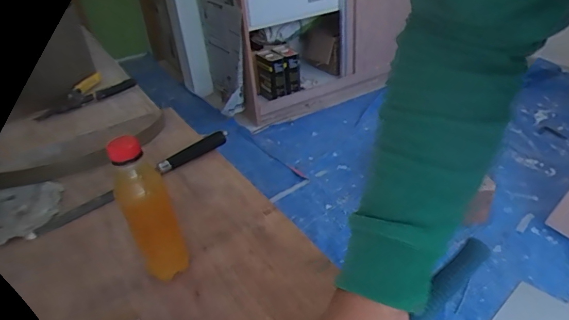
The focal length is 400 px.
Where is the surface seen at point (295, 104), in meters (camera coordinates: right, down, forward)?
(0.060, -0.301, 2.172)

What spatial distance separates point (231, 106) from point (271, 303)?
164.2 centimetres

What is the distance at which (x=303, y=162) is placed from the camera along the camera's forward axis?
1.778m

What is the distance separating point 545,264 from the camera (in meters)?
1.244

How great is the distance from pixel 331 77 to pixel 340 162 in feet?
2.368

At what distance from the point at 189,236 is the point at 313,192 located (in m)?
1.106

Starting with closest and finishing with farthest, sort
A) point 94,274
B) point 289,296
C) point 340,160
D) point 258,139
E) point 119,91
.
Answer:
point 289,296, point 94,274, point 119,91, point 340,160, point 258,139

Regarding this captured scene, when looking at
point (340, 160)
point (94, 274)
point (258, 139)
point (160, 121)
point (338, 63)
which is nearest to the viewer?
point (94, 274)

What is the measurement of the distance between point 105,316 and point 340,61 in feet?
6.631

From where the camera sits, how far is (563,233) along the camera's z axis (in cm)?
125.3

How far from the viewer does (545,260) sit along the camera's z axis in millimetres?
1257

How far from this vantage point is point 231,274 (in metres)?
0.470

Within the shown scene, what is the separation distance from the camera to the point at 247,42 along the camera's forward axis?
72.86 inches

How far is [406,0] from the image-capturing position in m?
2.155

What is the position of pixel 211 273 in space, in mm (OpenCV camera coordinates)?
(-86, 134, 471)

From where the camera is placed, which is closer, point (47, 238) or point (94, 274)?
point (94, 274)

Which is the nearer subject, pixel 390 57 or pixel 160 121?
pixel 160 121

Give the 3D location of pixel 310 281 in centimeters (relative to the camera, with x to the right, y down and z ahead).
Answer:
(2.9, 13.6, 44.8)

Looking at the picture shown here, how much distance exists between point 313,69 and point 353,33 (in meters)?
0.284

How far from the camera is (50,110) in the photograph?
36.52 inches

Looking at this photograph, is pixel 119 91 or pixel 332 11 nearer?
pixel 119 91

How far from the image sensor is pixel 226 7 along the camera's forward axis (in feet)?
6.182

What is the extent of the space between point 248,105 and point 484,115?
183.1cm
